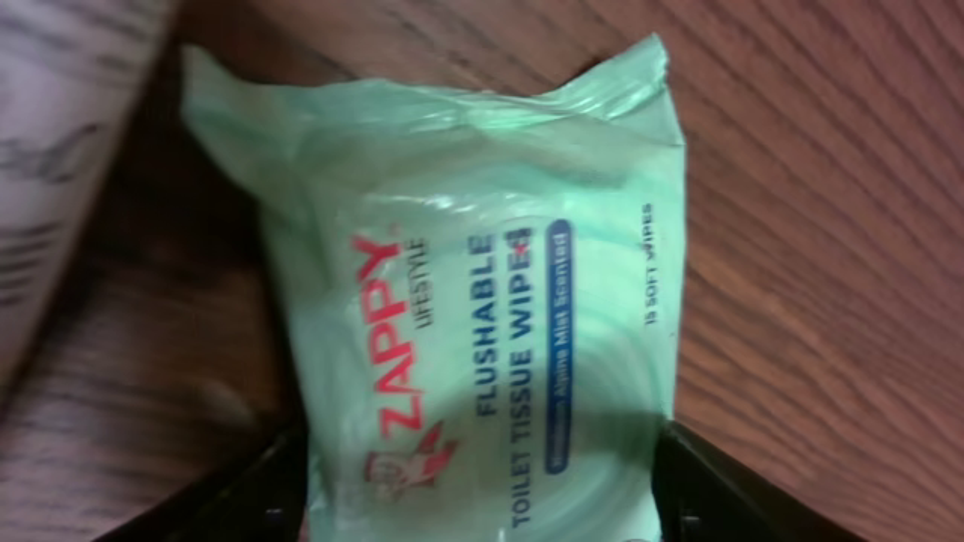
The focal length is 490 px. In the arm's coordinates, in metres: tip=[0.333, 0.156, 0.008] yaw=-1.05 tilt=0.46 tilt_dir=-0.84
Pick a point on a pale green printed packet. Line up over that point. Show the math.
Pale green printed packet: pixel (473, 210)
Where the gripper would land: (476, 448)
Error right in the picture ~ -0.004 m
Error up in the picture ~ 0.049 m
Picture right, in the arm's axes = (cos(yaw), sin(yaw)) = (cos(-1.05), sin(-1.05)) = (0.498, -0.867)
Picture up, in the arm's axes = (-sin(yaw), cos(yaw)) = (0.867, 0.498)
Move = error right * picture right + error up * picture up = -0.004 * (0.498, -0.867) + 0.049 * (0.867, 0.498) = (0.040, 0.028) m
Target = tip + move = (0.333, 0.156) + (0.040, 0.028) = (0.373, 0.184) m
Distance to move = sqrt(0.040**2 + 0.028**2) = 0.049 m
Lined up before the move (within 0.02 m)? 0.049 >= 0.02, so no
